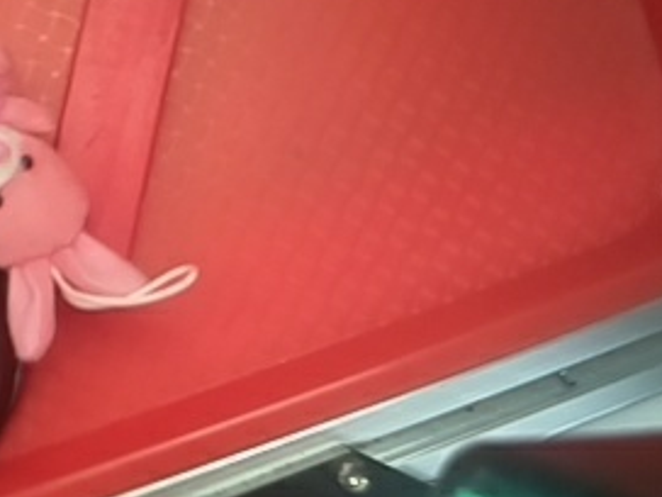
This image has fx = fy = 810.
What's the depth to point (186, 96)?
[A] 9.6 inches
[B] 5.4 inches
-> A
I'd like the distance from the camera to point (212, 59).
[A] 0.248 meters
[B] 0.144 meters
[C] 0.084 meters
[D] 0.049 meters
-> A
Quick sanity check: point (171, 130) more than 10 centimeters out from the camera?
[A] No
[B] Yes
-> B
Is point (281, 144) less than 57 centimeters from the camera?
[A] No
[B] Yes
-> B
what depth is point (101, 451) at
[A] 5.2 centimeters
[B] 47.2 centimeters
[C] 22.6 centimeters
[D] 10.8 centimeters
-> C
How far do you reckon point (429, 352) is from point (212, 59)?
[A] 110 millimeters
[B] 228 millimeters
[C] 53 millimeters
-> A
